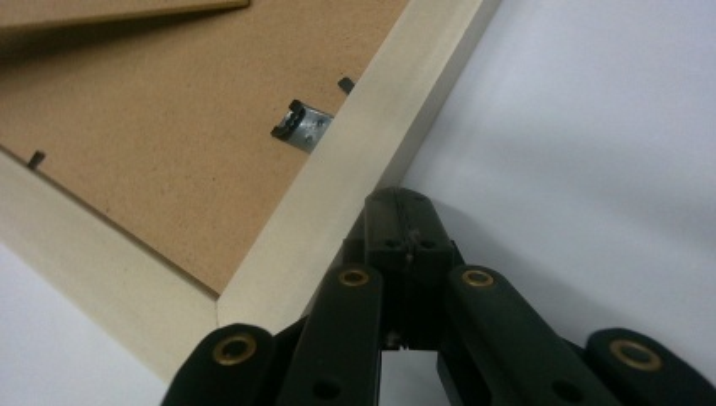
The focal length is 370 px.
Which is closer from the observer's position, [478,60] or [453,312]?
[453,312]

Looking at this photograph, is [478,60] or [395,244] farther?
[478,60]

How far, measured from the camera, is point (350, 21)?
16.4 cm

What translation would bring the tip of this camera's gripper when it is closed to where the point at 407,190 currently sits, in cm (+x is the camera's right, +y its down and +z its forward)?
(0.5, -1.0, -0.9)

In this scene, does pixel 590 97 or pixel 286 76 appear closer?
pixel 590 97

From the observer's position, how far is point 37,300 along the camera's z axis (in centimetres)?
12.5

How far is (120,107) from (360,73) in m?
0.115

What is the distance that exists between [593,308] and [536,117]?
0.200ft

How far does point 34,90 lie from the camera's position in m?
0.193

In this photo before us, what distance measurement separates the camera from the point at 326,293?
67mm

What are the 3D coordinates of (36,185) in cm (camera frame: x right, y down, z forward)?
(-14.3, -0.8, 16.2)

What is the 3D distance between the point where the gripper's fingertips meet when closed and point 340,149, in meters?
0.028

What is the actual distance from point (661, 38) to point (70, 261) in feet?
0.713

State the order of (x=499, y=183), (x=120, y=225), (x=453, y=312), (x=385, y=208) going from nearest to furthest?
(x=453, y=312) → (x=385, y=208) → (x=499, y=183) → (x=120, y=225)

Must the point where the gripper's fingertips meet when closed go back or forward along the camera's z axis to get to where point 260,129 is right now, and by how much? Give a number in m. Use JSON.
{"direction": "forward", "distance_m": 0.034}

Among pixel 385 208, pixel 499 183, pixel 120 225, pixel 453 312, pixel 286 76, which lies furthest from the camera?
pixel 286 76

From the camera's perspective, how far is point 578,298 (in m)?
0.099

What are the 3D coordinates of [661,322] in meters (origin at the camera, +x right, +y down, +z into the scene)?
(0.078, 0.031, 0.094)

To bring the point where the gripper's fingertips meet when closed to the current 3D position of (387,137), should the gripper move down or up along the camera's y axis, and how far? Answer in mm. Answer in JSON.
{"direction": "up", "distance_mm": 26}

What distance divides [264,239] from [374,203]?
0.038 m

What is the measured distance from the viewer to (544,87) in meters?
0.124

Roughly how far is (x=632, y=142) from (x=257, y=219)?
0.396 feet

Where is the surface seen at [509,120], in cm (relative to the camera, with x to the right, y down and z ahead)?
(5.1, -2.7, 12.2)

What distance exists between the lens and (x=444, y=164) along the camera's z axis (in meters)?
0.121

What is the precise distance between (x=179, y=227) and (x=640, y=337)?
129 millimetres

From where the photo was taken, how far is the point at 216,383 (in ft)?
0.166

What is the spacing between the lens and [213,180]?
0.140m
